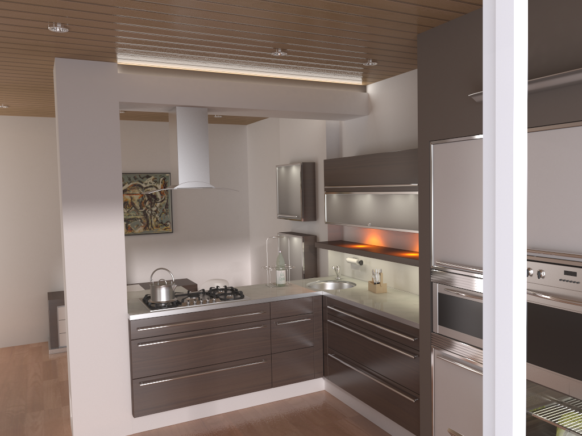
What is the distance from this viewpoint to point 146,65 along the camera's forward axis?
3.65 metres

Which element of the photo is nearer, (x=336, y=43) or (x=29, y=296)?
(x=336, y=43)

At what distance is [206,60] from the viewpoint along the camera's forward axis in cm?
355

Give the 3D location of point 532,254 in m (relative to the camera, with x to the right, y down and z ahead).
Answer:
(1.16, 0.17, 2.41)

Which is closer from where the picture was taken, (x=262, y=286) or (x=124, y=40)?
(x=124, y=40)

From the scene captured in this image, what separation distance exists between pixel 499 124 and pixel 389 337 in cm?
315

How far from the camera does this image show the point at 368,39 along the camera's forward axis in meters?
3.13

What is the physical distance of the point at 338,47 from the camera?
3.29 m

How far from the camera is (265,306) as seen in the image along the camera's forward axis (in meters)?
4.07

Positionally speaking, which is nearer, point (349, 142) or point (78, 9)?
point (78, 9)

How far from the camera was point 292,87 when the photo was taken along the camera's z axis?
4.19 metres

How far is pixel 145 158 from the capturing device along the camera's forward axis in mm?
6542

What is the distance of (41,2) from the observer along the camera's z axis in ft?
7.90

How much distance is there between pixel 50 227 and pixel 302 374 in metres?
3.70

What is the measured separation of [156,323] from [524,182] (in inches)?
137

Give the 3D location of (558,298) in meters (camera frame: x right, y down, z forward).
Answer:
(1.19, 0.36, 2.24)

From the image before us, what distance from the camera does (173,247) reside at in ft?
22.2

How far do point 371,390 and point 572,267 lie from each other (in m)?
1.94

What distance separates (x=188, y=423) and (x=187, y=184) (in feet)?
6.03

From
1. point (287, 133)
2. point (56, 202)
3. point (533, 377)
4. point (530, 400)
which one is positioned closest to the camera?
point (533, 377)

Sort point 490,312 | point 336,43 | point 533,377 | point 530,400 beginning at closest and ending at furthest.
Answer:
point 490,312 → point 533,377 → point 530,400 → point 336,43

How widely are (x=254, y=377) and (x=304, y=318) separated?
624 mm

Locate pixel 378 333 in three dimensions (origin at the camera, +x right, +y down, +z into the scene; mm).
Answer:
(626, 830, 3616)
